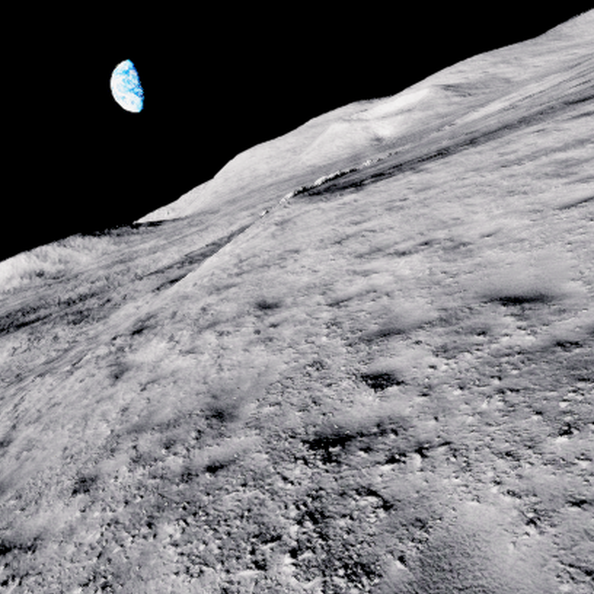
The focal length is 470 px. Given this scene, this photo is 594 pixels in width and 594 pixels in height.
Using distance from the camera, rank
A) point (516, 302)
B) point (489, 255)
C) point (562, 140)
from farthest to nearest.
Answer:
point (562, 140) → point (489, 255) → point (516, 302)

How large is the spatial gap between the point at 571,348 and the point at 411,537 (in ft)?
7.69

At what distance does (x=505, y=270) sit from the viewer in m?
6.29

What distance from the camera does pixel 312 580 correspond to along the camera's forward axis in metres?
2.95

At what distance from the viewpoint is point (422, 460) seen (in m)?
3.53

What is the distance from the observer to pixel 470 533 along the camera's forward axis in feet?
8.81

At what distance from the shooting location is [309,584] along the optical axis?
2927 millimetres

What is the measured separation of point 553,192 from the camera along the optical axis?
8.18 meters

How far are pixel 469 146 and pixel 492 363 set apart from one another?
503 inches

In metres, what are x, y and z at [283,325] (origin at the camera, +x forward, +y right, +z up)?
(8.63, -0.23, -0.55)

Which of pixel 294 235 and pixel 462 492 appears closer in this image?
pixel 462 492

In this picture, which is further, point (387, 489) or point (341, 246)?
point (341, 246)

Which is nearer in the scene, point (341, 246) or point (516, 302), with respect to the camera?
point (516, 302)

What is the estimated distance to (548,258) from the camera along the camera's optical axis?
6010 millimetres

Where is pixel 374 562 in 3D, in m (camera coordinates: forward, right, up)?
(2.85, 0.50, -1.71)

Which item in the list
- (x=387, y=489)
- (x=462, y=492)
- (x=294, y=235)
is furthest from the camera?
(x=294, y=235)

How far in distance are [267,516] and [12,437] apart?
357 inches

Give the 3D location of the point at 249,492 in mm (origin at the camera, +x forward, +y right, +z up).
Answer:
(4230, -430, -1822)

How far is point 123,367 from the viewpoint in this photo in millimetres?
12051

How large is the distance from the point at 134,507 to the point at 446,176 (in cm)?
1121

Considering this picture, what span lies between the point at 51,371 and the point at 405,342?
18638 millimetres

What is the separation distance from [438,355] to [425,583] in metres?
2.81

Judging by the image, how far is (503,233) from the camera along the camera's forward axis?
7637mm
